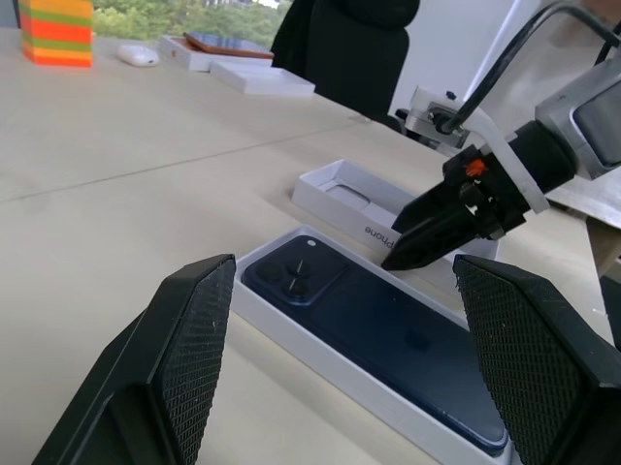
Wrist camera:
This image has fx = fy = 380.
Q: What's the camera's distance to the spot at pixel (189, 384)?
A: 2.7 inches
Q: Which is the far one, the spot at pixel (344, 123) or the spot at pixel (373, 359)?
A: the spot at pixel (344, 123)
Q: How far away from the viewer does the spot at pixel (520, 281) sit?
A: 3.0 inches
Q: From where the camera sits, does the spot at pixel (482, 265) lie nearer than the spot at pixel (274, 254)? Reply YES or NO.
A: YES
